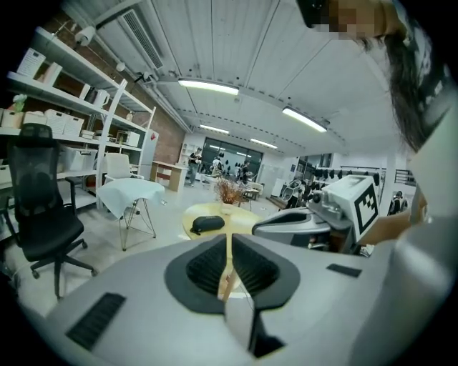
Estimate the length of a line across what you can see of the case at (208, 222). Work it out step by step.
Real span ≈ 15.6 cm
Edge pixels: (191, 227), (223, 219)
Apparent span = √((223 - 191)² + (227 - 219)²) = 33 px
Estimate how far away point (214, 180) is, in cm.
206.7
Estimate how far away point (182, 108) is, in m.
3.399
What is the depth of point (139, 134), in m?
1.824
